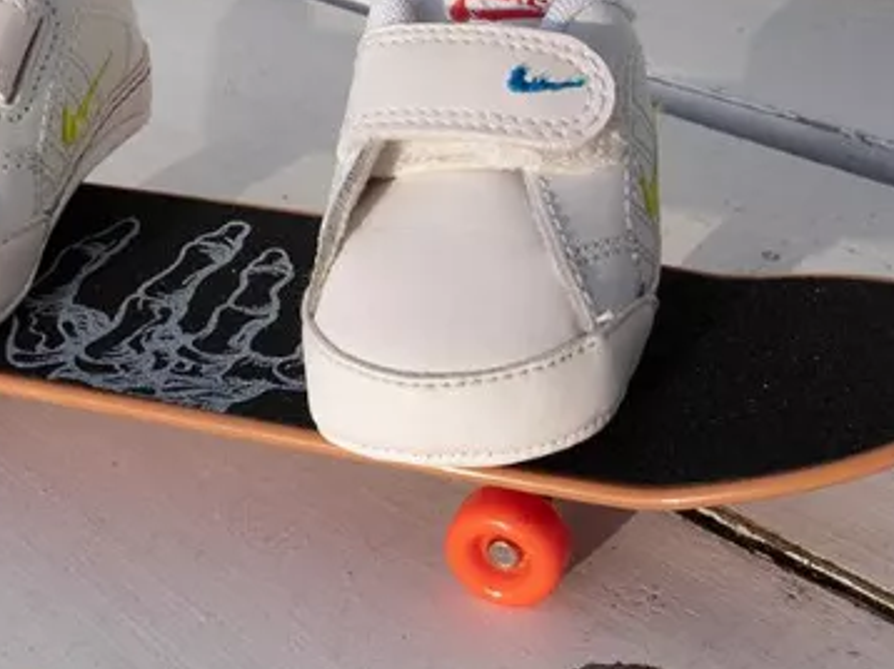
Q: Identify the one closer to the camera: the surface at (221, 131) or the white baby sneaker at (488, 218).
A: It looks like the white baby sneaker at (488, 218) is nearer.
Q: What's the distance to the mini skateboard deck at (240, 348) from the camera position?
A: Roughly 0.48 m from the viewpoint.
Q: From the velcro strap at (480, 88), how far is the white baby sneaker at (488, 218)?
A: Just about 0.02 m.
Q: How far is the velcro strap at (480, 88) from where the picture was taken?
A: Somewhere near 0.43 m.
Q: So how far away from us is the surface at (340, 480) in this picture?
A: The depth is 0.47 m.
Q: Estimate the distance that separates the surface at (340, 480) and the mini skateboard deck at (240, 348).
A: I get 0.03 m.
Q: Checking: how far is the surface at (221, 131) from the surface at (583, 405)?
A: It comes to 0.20 m.
